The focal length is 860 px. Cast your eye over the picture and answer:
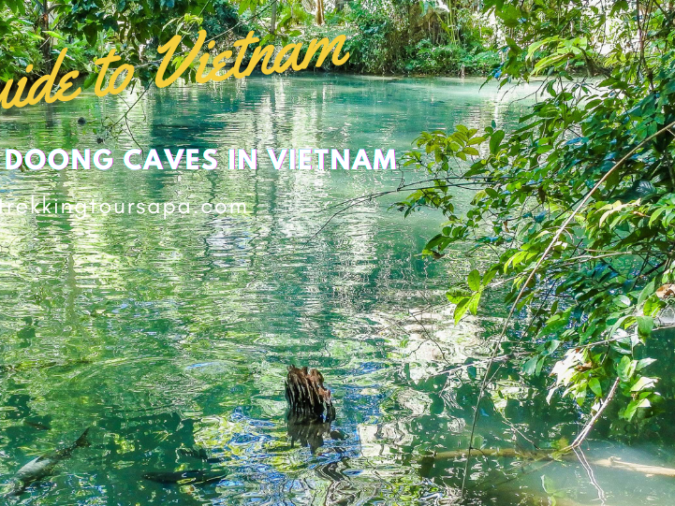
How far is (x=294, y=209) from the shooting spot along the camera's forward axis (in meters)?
10.9

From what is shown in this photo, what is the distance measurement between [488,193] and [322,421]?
1697mm

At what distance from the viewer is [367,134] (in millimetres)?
17125

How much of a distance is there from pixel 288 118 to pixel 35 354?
14.6m

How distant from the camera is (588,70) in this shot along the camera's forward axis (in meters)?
4.62

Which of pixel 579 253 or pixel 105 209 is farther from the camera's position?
pixel 105 209

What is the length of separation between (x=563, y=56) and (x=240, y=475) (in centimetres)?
258

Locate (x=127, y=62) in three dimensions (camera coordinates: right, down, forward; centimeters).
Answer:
(-97, -88, 412)

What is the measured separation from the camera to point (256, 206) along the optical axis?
36.2 ft

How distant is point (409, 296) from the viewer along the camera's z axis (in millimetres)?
7442

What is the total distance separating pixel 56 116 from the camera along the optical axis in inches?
754

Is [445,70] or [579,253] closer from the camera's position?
[579,253]

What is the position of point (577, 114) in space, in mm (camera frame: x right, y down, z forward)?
(1106, -637, 3996)

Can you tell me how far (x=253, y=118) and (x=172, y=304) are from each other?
13.4 metres

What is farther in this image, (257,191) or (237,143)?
(237,143)

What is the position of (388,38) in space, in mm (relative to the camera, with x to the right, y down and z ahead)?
(2091, -8582, 35330)

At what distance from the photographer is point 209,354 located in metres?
6.09

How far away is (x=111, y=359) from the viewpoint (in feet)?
19.7

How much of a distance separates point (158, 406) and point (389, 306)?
8.15ft

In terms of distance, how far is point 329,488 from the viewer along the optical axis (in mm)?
4297

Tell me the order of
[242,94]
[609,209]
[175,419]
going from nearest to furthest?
[609,209], [175,419], [242,94]

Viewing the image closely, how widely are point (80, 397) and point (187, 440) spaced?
934mm

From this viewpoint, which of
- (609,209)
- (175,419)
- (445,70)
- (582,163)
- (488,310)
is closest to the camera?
(609,209)
